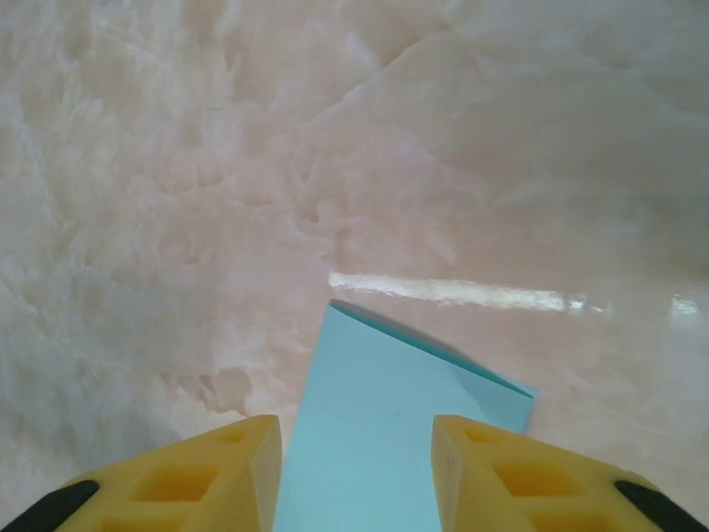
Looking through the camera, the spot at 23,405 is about 35 cm away.
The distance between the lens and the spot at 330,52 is 20 cm.
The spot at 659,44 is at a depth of 14 cm.
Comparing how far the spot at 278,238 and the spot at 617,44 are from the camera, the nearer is the spot at 617,44.
